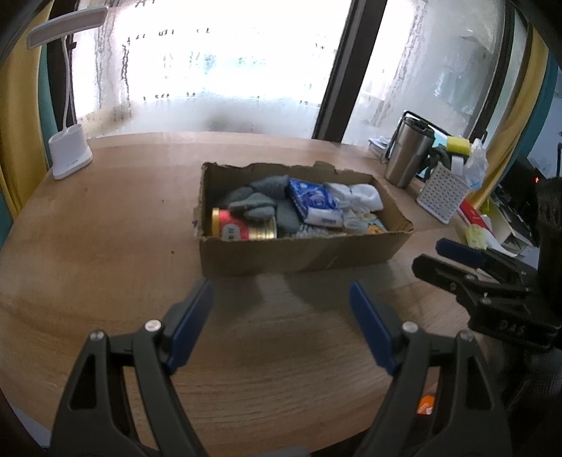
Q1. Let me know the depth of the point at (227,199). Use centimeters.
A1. 24.4 cm

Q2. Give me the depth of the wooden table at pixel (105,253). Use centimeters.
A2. 19.7 cm

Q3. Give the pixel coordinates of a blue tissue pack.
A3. (314,202)

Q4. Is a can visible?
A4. yes

